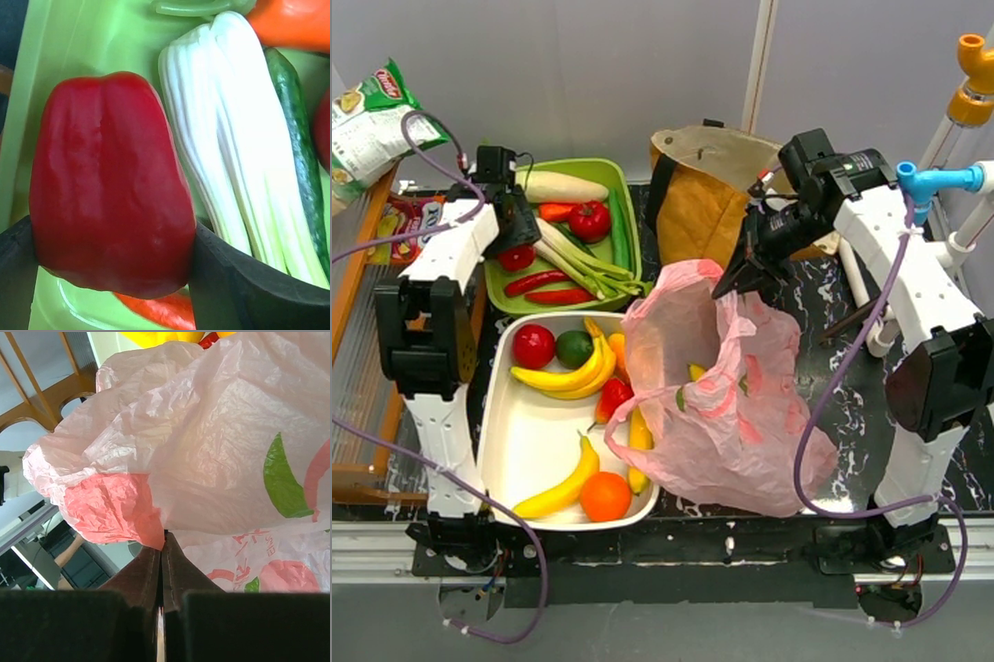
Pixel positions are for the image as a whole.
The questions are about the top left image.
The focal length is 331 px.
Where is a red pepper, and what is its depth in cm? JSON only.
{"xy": [108, 176], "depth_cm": 12.2}
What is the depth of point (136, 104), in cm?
12.3
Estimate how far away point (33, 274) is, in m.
0.131
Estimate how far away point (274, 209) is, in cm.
18.4
